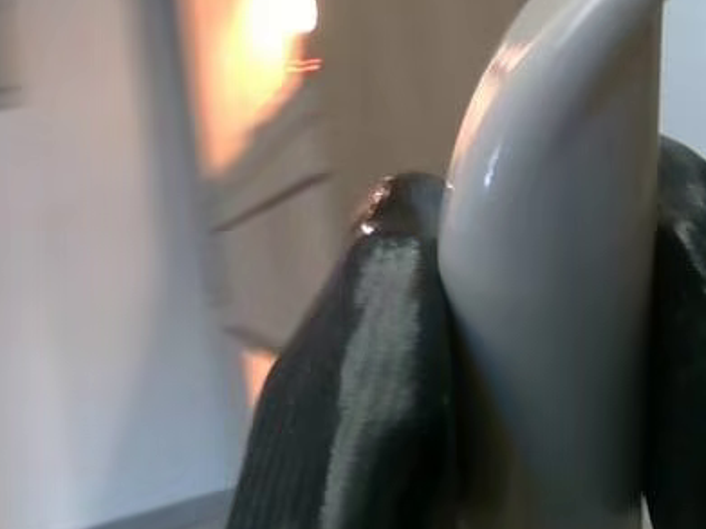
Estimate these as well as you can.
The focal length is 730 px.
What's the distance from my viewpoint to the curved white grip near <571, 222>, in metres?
roughly 0.060 metres
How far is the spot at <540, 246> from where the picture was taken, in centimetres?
roughly 6.1 centimetres
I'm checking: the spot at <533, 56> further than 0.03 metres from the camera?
yes
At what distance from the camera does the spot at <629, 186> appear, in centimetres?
roughly 6.0 centimetres
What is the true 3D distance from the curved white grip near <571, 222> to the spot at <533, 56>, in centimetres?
roughly 1.4 centimetres
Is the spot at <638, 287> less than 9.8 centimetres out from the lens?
yes
